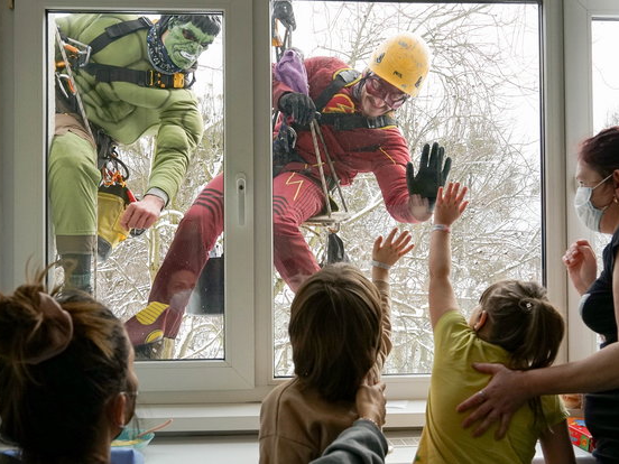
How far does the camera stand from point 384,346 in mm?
1453

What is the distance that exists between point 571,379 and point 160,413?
122cm

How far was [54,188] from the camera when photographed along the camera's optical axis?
2243mm

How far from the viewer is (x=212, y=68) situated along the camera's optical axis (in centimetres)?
228

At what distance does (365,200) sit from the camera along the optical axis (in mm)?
2358

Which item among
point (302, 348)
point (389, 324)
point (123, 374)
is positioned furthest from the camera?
point (389, 324)

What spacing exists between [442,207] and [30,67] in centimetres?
129

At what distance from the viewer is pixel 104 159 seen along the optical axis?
89.2 inches

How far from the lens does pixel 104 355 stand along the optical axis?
1.00 metres

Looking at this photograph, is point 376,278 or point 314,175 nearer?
point 376,278

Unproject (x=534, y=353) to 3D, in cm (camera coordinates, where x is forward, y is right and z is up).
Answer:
(148, 44, -24)

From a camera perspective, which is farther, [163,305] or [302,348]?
[163,305]

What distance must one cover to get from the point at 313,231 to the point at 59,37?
0.98m

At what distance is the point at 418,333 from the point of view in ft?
7.79

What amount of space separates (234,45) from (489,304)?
119 centimetres

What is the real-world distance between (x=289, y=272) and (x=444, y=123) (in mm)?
682

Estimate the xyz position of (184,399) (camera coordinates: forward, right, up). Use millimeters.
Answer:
(2271, -383, -514)

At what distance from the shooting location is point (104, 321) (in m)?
1.03

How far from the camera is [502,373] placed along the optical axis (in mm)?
1464

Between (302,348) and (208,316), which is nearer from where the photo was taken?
(302,348)

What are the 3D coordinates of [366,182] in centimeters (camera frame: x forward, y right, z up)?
(236, 18, 16)

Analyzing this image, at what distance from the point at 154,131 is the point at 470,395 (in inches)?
50.5

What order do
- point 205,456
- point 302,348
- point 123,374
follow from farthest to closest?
point 205,456
point 302,348
point 123,374
